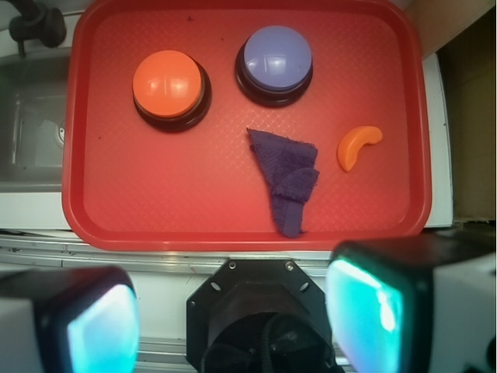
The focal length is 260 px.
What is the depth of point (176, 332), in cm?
30.0
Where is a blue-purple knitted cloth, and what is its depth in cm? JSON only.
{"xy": [289, 176], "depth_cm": 27.7}
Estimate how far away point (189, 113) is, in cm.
27.3
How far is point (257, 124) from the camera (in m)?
0.298
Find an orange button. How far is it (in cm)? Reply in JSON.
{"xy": [168, 88], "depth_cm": 25.9}
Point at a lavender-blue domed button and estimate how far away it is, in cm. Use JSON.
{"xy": [276, 64], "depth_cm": 26.4}
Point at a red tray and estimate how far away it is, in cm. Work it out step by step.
Location: (154, 210)
Opposite edges: (66, 125), (427, 125)
Size in the image = 427 - 66 = 361 px
True size ≈ 42.6 cm
Distance from the camera = focal length × true size / size in the image = 260 × 42.6 / 361 = 30.7 cm
